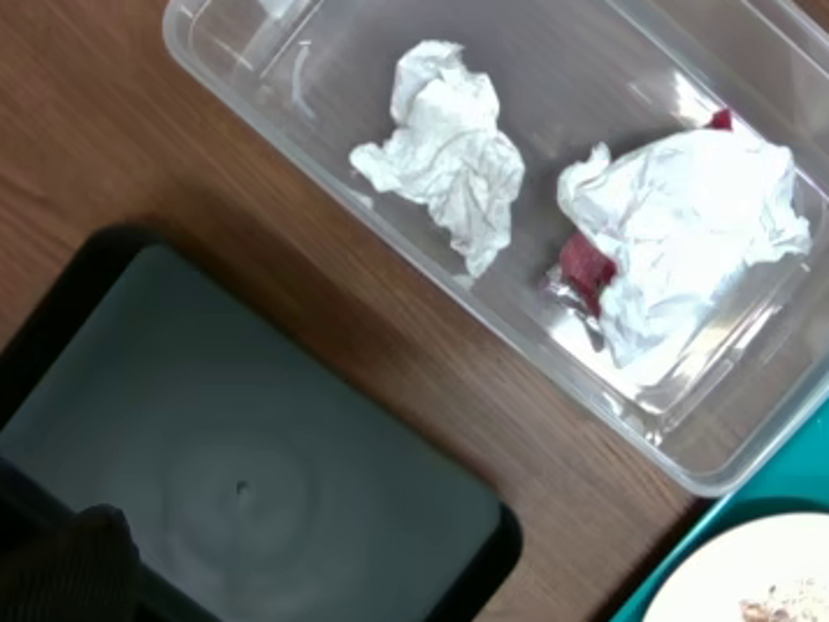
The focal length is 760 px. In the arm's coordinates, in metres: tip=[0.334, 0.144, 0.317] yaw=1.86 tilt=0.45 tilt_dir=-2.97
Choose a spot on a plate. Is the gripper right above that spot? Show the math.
Plate: pixel (799, 546)
Where the gripper would land: (464, 337)
Gap right in the picture ≈ 0.187 m
Gap up in the picture ≈ -0.114 m
Picture right, in the arm's axes = (cos(yaw), sin(yaw)) = (cos(1.86), sin(1.86)) = (-0.285, 0.958)
Picture up, in the arm's axes = (-sin(yaw), cos(yaw)) = (-0.958, -0.285)
Move = gap right · picture right + gap up · picture up = 0.187 · (-0.285, 0.958) + (-0.114) · (-0.958, -0.285) = (0.056, 0.212) m
New position = tip + move = (0.334, 0.144) + (0.056, 0.212) = (0.390, 0.356) m
Length of the move = √(0.056² + 0.212²) = 0.219 m
Lined up (within 0.02 m)? 0.219 ≥ 0.02, so no
